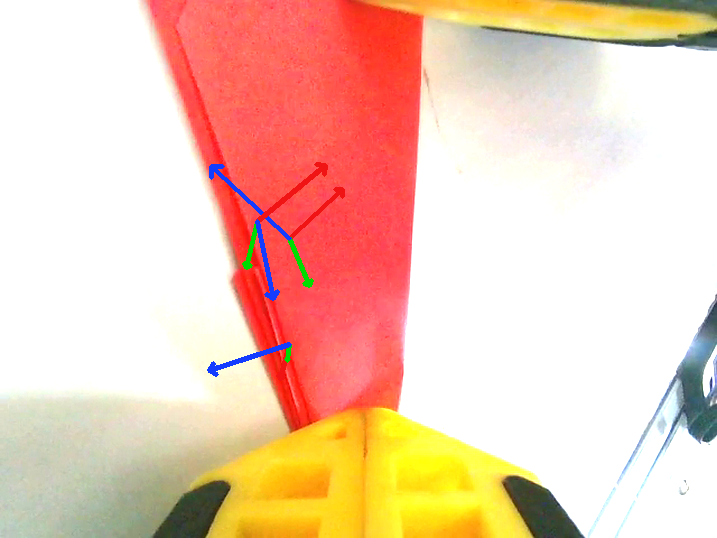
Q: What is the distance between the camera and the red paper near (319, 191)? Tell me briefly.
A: The depth is 86 mm.
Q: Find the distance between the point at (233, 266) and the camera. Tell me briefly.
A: Estimated at 78 mm.
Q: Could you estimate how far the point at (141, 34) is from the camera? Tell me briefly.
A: About 64 mm.
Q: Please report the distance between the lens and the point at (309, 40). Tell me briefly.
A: Roughly 79 mm from the viewpoint.
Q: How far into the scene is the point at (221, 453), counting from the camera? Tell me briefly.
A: About 81 mm from the camera.
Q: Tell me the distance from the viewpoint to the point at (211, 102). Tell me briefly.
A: Around 71 mm.
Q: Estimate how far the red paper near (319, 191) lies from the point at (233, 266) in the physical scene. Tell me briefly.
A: Around 22 mm.
